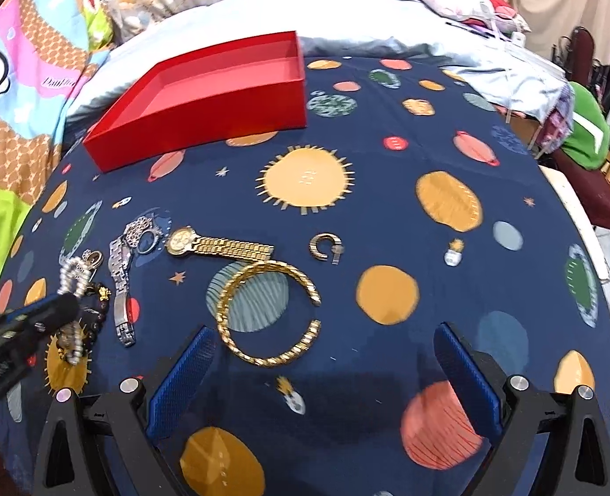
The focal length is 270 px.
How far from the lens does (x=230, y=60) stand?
358 millimetres

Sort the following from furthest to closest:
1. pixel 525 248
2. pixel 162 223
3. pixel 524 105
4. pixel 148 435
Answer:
pixel 524 105 → pixel 162 223 → pixel 525 248 → pixel 148 435

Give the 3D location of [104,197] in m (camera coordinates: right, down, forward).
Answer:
(-0.206, -0.051, 0.222)

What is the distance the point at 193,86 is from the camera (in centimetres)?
34.0

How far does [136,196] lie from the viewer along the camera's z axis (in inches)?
8.46

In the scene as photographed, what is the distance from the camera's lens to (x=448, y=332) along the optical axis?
0.095m

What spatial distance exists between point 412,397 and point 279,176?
17.3cm

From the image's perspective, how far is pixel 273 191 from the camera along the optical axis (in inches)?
7.71

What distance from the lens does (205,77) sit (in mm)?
357

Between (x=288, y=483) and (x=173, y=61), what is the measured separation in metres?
0.532

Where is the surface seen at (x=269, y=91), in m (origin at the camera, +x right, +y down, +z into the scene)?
(-0.032, -0.132, 0.203)

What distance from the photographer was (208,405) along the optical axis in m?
0.122

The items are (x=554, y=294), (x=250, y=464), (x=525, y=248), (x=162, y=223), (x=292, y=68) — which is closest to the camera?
(x=250, y=464)

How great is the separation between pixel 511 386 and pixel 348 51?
0.483m

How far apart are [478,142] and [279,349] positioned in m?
0.261

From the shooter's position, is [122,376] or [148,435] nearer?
[148,435]

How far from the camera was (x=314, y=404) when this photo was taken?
11.9cm

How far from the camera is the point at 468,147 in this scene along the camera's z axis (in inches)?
8.50

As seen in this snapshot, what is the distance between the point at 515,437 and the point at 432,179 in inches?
7.48

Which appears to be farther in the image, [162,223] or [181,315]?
[162,223]

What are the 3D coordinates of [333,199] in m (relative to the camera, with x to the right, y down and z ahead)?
(0.020, -0.033, 0.187)

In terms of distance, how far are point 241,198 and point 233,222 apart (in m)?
0.022

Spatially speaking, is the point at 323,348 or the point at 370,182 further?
the point at 370,182
